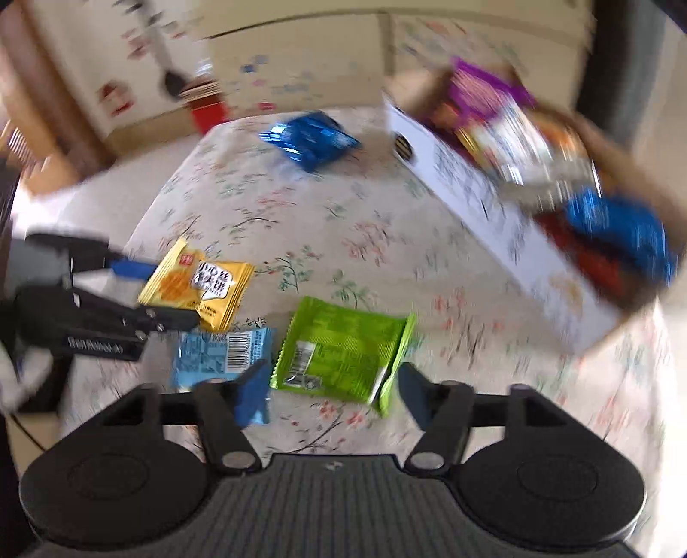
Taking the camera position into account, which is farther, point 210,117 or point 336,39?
point 210,117

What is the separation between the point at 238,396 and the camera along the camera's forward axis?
95 mm

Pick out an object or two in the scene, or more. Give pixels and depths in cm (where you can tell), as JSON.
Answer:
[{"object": "yellow waffle packet", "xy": [198, 283], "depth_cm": 24.0}, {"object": "green packet", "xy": [344, 344], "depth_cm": 20.4}, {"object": "light blue packet", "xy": [219, 348], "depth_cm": 21.5}, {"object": "dark blue foil bag", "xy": [311, 140], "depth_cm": 30.5}, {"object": "white snack box", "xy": [494, 206]}]

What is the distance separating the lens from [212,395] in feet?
0.272

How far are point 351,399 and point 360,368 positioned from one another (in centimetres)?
2.2

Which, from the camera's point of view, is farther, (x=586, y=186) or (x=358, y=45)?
(x=358, y=45)

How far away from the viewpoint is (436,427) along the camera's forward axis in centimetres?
6.8

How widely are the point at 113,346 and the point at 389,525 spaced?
0.162 metres

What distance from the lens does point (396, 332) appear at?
201 millimetres

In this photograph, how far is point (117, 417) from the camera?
6.6 cm

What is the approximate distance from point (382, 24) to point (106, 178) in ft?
4.224

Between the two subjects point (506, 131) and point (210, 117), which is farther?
point (210, 117)

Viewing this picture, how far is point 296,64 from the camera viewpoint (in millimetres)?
360

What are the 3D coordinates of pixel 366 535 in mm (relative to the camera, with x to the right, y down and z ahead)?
(5, 37, 38)

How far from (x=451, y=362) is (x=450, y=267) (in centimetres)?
7.6

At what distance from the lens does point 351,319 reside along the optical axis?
21.3 cm

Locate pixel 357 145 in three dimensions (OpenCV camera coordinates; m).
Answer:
(0.025, -0.157, 0.312)

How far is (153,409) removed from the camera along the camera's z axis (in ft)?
0.228
